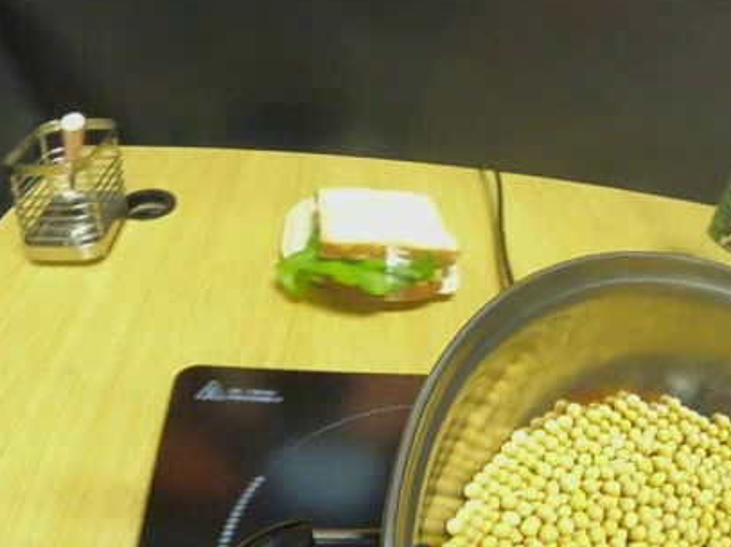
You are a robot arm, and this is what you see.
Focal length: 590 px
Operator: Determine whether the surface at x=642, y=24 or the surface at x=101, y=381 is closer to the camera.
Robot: surface at x=101, y=381
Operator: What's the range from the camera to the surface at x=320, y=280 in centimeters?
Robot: 43.6
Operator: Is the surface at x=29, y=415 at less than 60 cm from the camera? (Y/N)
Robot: Y
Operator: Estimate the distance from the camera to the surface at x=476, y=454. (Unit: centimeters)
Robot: 20.8
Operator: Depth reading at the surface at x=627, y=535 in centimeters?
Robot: 18.7
